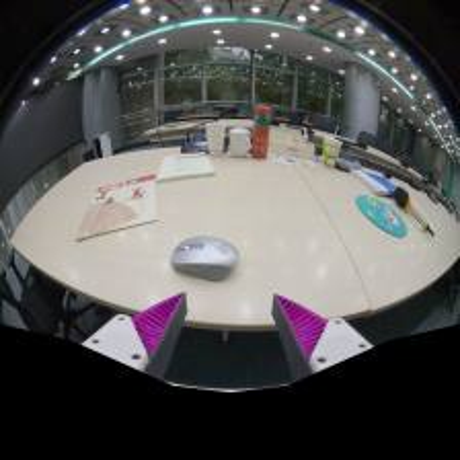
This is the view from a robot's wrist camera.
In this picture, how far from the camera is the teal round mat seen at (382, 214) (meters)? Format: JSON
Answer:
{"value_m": 0.402}
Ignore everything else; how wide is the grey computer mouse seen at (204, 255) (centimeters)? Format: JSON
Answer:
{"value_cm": 5.9}
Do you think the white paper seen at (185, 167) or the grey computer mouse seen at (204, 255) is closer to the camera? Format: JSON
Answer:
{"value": "grey computer mouse"}
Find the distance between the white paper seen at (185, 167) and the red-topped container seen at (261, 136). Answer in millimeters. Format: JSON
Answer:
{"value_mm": 317}
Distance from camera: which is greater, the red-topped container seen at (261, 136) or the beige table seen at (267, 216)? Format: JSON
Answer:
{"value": "red-topped container"}
